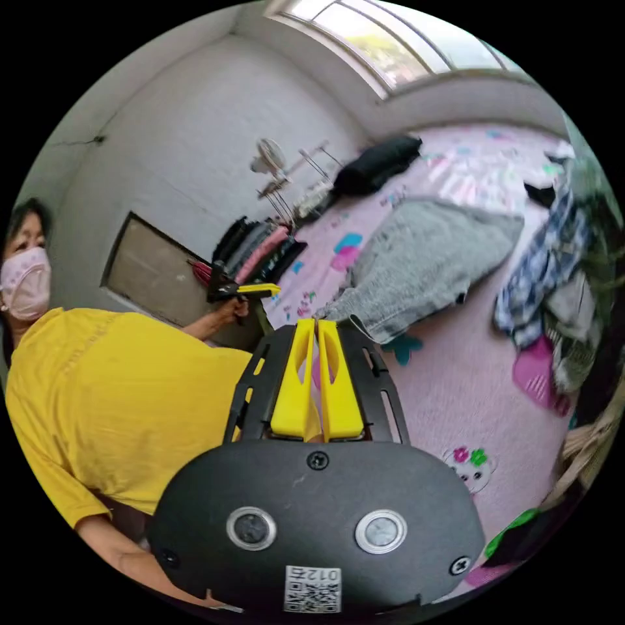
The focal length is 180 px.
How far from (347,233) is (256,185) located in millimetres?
1336

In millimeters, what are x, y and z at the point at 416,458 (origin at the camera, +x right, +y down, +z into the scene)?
(33, 44, 42)

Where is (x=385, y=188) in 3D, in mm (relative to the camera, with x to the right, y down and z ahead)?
(400, -697, 793)

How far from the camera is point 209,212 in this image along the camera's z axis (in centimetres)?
145.6

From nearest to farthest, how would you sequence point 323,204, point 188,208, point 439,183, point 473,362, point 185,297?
point 473,362, point 439,183, point 323,204, point 188,208, point 185,297

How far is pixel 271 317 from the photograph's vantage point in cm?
84.6

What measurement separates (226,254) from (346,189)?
959 millimetres

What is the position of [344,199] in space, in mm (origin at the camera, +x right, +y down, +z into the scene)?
(215, -778, 1045)

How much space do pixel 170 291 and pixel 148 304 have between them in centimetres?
36.4

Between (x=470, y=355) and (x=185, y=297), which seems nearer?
(x=470, y=355)

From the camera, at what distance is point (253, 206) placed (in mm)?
1582

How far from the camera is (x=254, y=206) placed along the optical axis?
62.34 inches

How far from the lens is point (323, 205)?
1.09 metres

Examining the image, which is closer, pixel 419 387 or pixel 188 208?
pixel 419 387

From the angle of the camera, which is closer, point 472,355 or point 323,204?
point 472,355

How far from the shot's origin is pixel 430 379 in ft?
1.01

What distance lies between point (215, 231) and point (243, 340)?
1416 mm

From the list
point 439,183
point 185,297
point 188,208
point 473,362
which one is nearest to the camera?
point 473,362

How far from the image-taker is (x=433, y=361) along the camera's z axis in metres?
0.32

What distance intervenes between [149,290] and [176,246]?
0.63 metres

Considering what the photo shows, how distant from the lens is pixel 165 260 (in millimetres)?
1527

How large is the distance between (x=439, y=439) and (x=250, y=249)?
1042mm

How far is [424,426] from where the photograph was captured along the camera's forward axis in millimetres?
273
